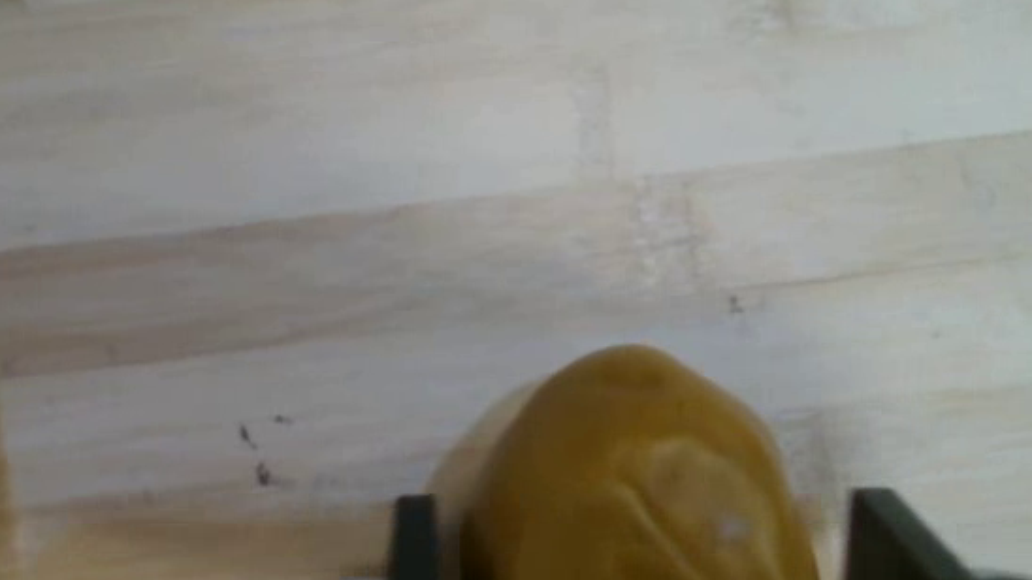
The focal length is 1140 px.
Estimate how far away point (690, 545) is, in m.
0.159
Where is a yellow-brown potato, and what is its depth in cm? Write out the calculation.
Pixel: (641, 560)
Edge pixels: (464, 542), (801, 526)
Apparent size = √((801 − 464)² + (542 − 526)²) = 337 px
Physical size ≈ 5.1 cm
Distance from the camera = focal length × physical size ÷ apparent size = 1140 × 5.1 ÷ 337 = 17.3 cm
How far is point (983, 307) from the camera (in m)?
0.221
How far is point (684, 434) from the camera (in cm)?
16.7
